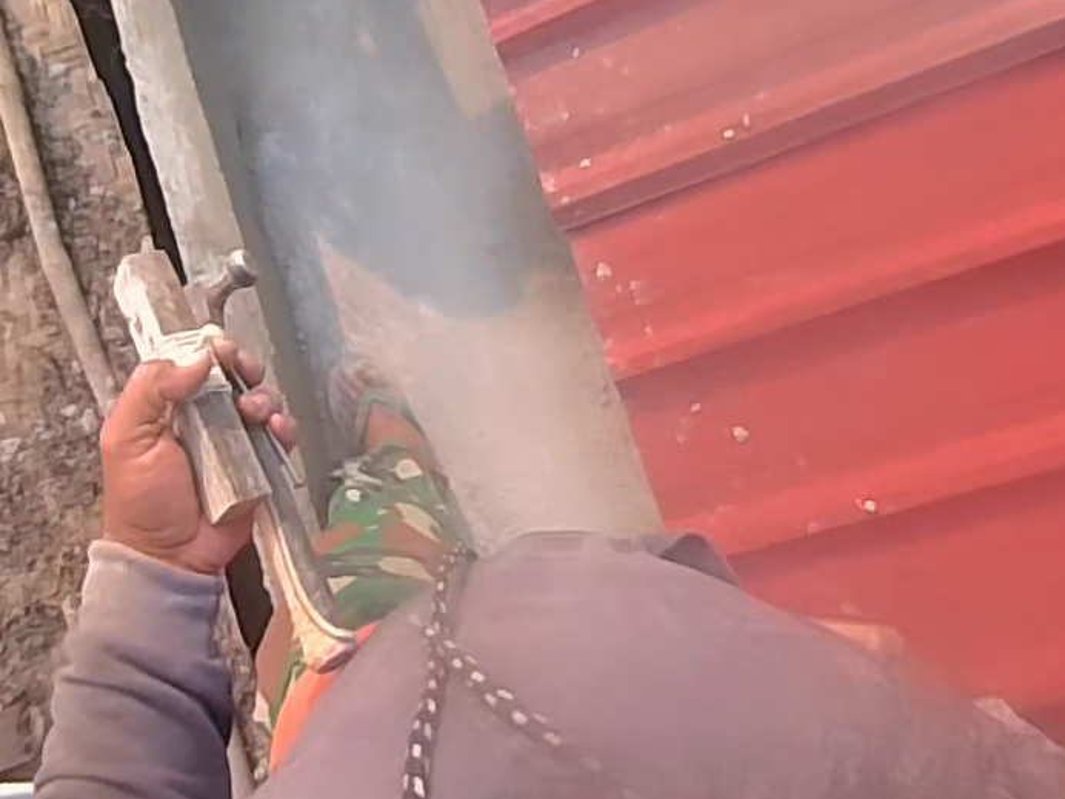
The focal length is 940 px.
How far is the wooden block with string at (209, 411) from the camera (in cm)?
54.4
